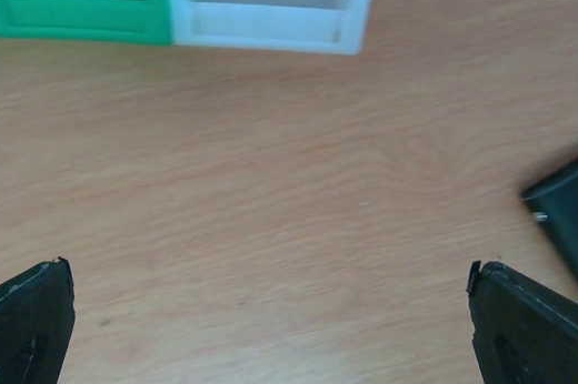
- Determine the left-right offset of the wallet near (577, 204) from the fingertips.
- The off-center distance of the wallet near (577, 204) from the gripper centerline is 19.3cm right.
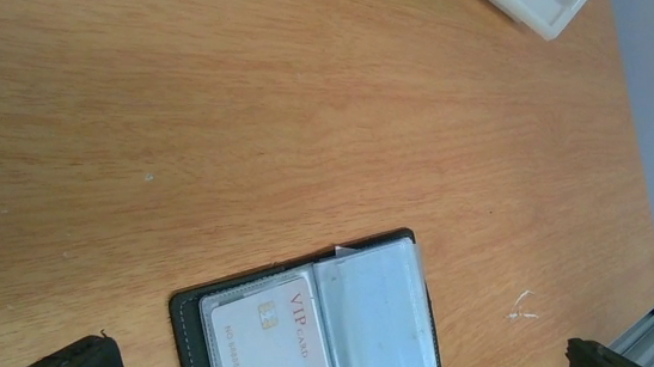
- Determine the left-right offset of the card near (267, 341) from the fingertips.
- The off-center distance of the card near (267, 341) from the gripper centerline is 3.4cm left.
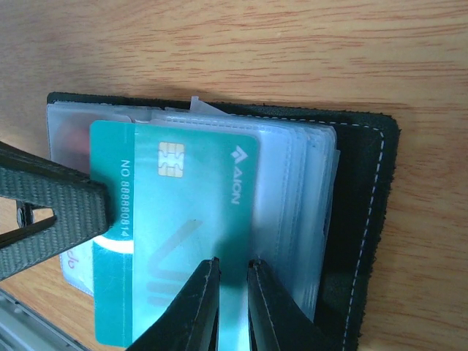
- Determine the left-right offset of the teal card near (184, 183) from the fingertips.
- The off-center distance of the teal card near (184, 183) from the gripper centerline is 1.5cm left.
